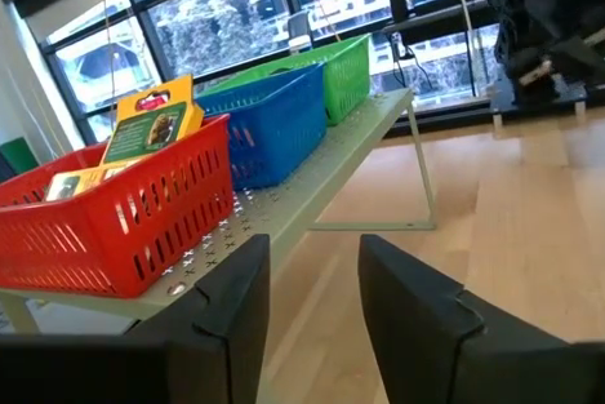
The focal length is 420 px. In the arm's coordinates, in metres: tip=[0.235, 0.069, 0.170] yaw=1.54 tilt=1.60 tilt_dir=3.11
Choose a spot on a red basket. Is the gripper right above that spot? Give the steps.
Red basket: at (94, 243)
Where the gripper would land: below the picture
Gap right in the picture ≈ -0.092 m
Gap up in the picture ≈ 0.061 m
Picture right, in the arm's axes = (cos(yaw), sin(yaw)) = (cos(1.54), sin(1.54)) = (0.031, 1.000)
Picture up, in the arm's axes = (-sin(yaw), cos(yaw)) = (-1.000, 0.031)
Move = gap right × picture right + gap up × picture up = -0.092 × (0.031, 1.000) + 0.061 × (-1.000, 0.031) = (-0.064, -0.090) m
New position = tip + move = (0.235, 0.069) + (-0.064, -0.090) = (0.171, -0.021) m
Distance to move = √((-0.064)² + (-0.090)²) = 0.110 m
Lined up (within 0.02 m)? 0.110 ≥ 0.02, so no
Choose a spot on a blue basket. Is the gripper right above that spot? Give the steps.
Blue basket: at (275, 107)
Where the gripper would land: below the picture
Gap right in the picture ≈ -0.007 m
Gap up in the picture ≈ 0.163 m
Picture right, in the arm's axes = (cos(yaw), sin(yaw)) = (cos(1.54), sin(1.54)) = (0.031, 1.000)
Picture up, in the arm's axes = (-sin(yaw), cos(yaw)) = (-1.000, 0.031)
Move = gap right × picture right + gap up × picture up = -0.007 × (0.031, 1.000) + 0.163 × (-1.000, 0.031) = (-0.163, -0.002) m
New position = tip + move = (0.235, 0.069) + (-0.163, -0.002) = (0.072, 0.067) m
Distance to move = √((-0.163)² + (-0.002)²) = 0.163 m
Lined up (within 0.02 m)? 0.163 ≥ 0.02, so no
